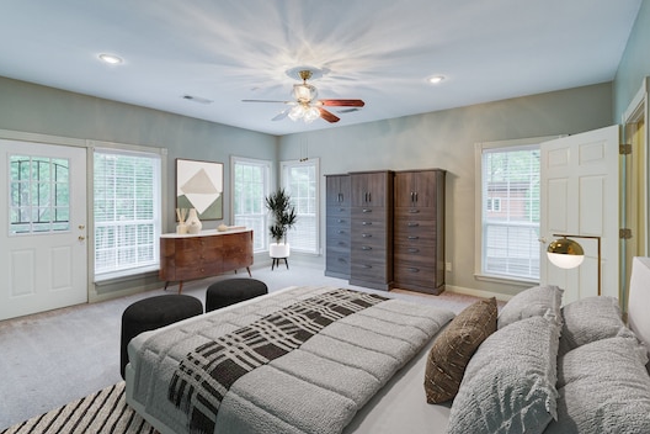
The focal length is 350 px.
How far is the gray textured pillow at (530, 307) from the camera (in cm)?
166.6
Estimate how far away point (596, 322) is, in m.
1.446
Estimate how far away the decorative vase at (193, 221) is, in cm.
530.5
